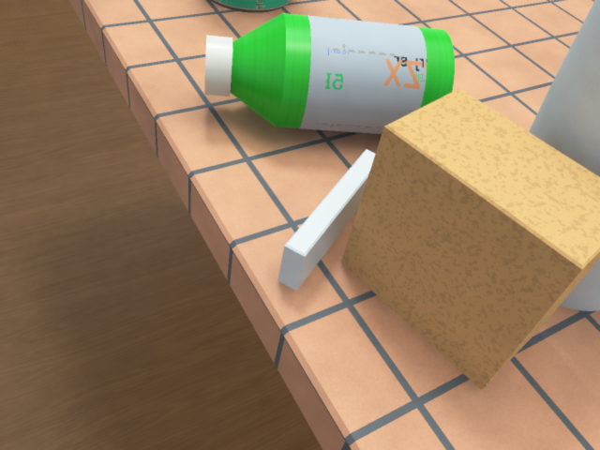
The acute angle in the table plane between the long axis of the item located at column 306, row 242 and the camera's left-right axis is 60°.
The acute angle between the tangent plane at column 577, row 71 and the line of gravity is 1°.
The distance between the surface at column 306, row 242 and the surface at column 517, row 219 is 3.3 in.
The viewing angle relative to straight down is 44°.
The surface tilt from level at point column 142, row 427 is 0°.
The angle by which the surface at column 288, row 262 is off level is 90°.
